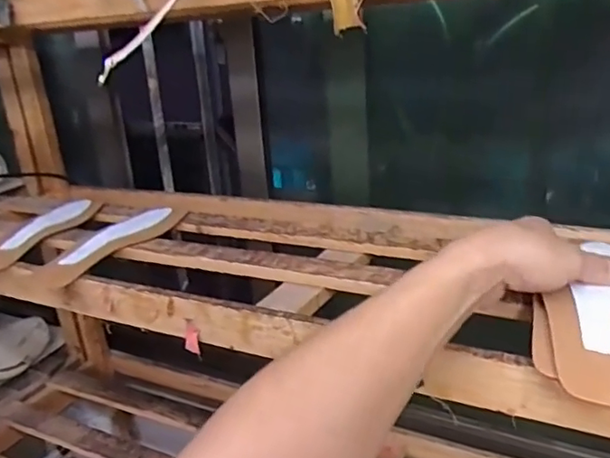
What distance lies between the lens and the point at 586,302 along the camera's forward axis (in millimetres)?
382

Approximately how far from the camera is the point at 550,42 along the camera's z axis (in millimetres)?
695

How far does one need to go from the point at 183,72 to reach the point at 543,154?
0.620 meters

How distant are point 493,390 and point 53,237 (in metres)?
0.516

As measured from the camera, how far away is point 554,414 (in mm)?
357

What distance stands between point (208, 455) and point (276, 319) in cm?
18.0

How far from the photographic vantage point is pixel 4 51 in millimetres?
779

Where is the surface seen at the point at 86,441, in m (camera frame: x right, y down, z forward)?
(-0.299, 0.290, 0.789)

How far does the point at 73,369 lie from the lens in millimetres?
1005

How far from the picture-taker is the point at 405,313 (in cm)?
32.1

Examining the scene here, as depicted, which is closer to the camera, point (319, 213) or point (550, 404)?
point (550, 404)

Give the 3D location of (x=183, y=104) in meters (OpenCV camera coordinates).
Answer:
(-0.220, -0.227, 1.045)

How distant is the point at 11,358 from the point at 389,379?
83.3 centimetres

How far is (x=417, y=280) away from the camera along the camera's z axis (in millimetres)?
336

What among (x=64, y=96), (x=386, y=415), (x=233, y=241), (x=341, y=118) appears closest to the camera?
(x=386, y=415)

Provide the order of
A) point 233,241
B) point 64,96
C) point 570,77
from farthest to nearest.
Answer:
point 64,96
point 570,77
point 233,241

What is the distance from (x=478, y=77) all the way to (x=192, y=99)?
0.543m

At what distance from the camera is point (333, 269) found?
0.511 metres

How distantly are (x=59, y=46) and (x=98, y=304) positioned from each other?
1.991ft

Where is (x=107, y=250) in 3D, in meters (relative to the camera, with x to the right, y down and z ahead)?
(-0.205, 0.022, 0.596)

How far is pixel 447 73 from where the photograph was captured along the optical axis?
72.7 centimetres

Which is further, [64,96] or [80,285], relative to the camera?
[64,96]

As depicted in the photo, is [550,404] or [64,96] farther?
[64,96]
